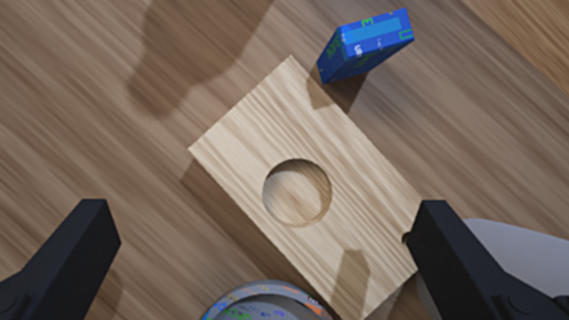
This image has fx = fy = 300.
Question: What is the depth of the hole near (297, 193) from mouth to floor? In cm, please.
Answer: 1 centimetre

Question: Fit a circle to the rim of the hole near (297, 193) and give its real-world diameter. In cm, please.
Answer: 3 centimetres

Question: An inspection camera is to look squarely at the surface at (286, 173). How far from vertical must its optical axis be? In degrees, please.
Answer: 0°

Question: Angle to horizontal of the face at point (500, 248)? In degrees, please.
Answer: 88°

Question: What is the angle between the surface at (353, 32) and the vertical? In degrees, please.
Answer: 90°

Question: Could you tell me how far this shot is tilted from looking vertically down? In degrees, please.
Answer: 5°

